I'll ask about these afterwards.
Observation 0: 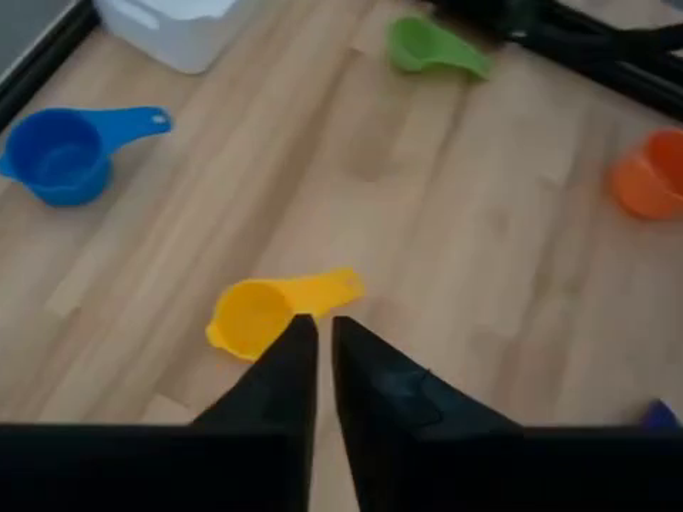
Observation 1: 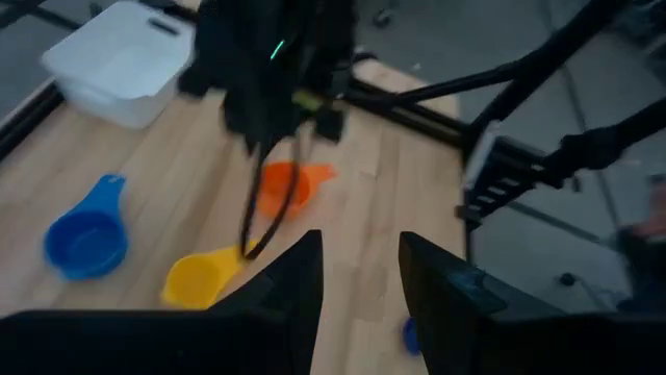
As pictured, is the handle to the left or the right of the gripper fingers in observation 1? left
